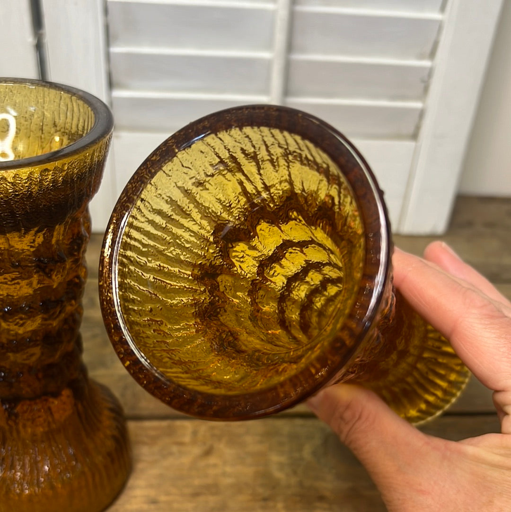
Which is at a greater distance from the camera, the spot at (96, 81) or the spot at (262, 294)?
I'd go with the spot at (96, 81).

What's the depth of the amber glass vase located at (264, 274) in this frame? I need it in metres.
The amber glass vase located at (264, 274) sits about 0.295 metres away.

what's the real distance the vase foot located at (414, 367) to the amber glass vase located at (264, 274)
I need it in metres.
Around 0.060 metres.

If you measured straight from the spot at (262, 294) to the spot at (391, 129) with a ruler, what would you get? I need it in metres.
I get 0.182 metres.

Guess how far the vase foot located at (414, 367) is from the lens. I need it in metres.
Estimated at 0.300 metres.

What distance is the spot at (188, 190) from the camera at? I need it in metres.
0.281 metres or so.

Range to the spot at (391, 129)? I need it in metres.
Roughly 0.446 metres.

